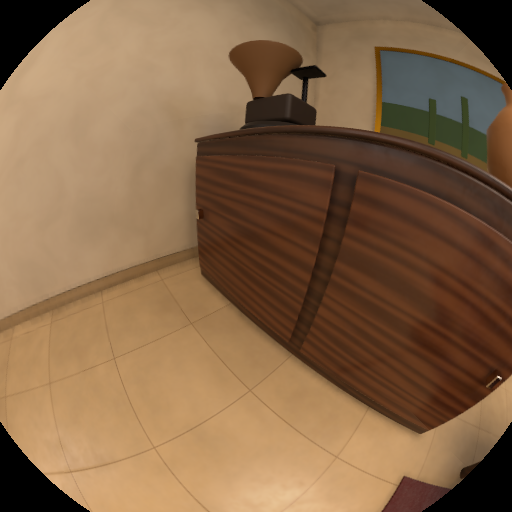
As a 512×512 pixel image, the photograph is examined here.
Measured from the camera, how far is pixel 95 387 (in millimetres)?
420

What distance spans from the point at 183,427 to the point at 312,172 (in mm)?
923

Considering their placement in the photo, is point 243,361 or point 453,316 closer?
point 453,316

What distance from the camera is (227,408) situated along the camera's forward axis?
0.510 metres

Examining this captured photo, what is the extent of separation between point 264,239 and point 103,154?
1015 mm

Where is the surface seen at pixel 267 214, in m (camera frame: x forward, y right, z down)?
(0.604, 0.038, -0.139)

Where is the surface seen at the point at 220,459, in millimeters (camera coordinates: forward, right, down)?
(325, -117, 669)

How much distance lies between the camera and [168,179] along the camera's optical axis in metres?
1.026

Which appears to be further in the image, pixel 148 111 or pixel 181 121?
pixel 181 121

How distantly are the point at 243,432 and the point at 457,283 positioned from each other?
2.519 ft

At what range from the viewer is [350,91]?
121.2 cm

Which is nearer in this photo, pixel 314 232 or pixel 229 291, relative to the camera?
pixel 314 232

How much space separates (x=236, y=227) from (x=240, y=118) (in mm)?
1032

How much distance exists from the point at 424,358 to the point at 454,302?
0.629ft

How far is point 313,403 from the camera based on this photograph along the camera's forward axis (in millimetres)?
535

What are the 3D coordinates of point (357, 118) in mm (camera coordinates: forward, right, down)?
(1319, 1051, -1424)

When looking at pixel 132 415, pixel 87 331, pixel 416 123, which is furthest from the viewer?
pixel 416 123

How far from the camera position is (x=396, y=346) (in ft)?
1.211

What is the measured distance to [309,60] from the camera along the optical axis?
3.894 ft

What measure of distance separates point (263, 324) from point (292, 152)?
734mm

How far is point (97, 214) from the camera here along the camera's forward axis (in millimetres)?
779

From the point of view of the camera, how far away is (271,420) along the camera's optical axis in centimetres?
47.7

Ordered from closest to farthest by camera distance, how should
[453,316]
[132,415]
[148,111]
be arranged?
[453,316] < [132,415] < [148,111]
